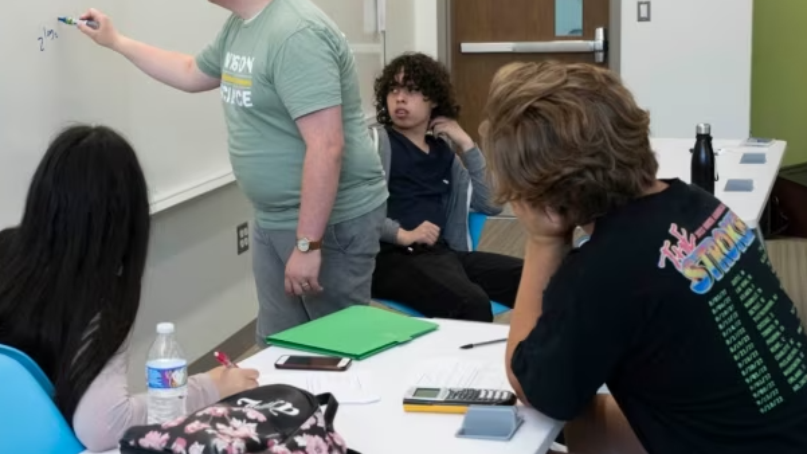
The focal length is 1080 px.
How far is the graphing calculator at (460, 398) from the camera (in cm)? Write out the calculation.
Edges: (403, 399), (516, 401)
Real span: about 17.9 cm
Span in the image = sqrt((516 - 403)^2 + (401 - 399)^2) = 113 px
Depth = focal length * real span / span in the image = 1080 * 17.9 / 113 = 171.1 cm
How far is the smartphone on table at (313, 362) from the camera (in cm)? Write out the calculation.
Edges: (276, 361), (351, 364)
Real span: about 13.2 cm
Span in the image = sqrt((351 - 276)^2 + (364 - 361)^2) = 75 px
Depth = focal length * real span / span in the image = 1080 * 13.2 / 75 = 190.1 cm
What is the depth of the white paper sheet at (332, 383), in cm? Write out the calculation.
Edges: (278, 381), (371, 379)
Real span: about 15.7 cm
Span in the image = sqrt((371 - 278)^2 + (381 - 379)^2) = 93 px
Depth = focal length * real span / span in the image = 1080 * 15.7 / 93 = 182.3 cm
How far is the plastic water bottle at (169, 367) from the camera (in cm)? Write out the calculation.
Edges: (166, 322), (166, 423)
Real span: about 14.8 cm
Span in the image = 423 - 322 = 101 px
Depth = focal length * real span / span in the image = 1080 * 14.8 / 101 = 158.3 cm
